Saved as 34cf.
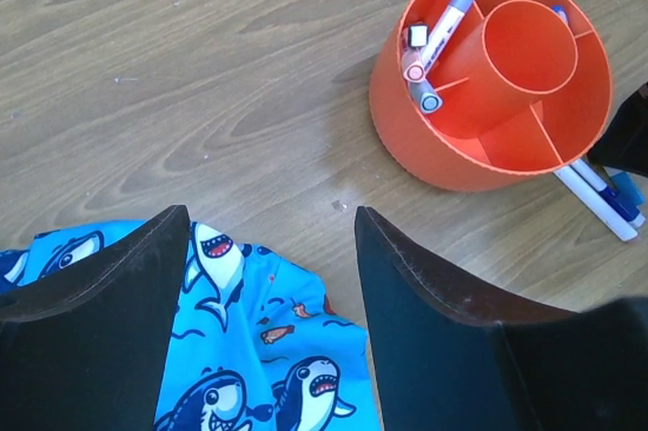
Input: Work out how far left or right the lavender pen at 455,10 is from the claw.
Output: Just about 4.5 inches right.
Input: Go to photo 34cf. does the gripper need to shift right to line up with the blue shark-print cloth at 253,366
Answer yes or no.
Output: No
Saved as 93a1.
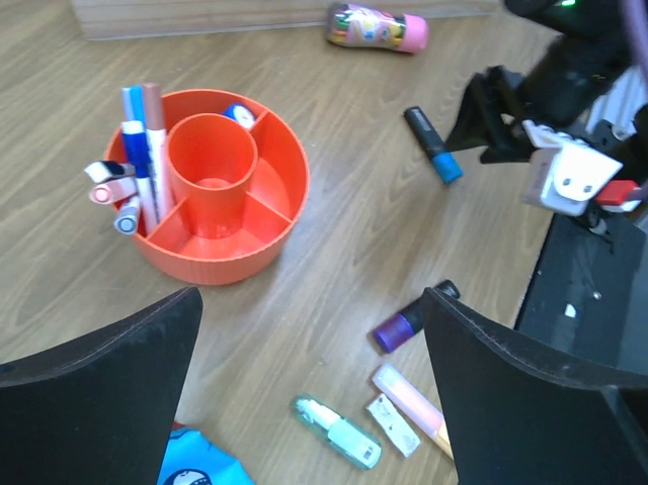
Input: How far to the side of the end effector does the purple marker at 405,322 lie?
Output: My estimate is 3.2 inches right.
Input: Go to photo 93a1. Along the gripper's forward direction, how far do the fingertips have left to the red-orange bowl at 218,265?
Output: Roughly 3.6 inches.
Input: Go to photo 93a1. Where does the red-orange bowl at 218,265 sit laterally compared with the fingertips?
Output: Just about 2.8 inches left.
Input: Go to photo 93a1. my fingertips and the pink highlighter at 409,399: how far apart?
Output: About 10.0 inches from the pink highlighter at 409,399.
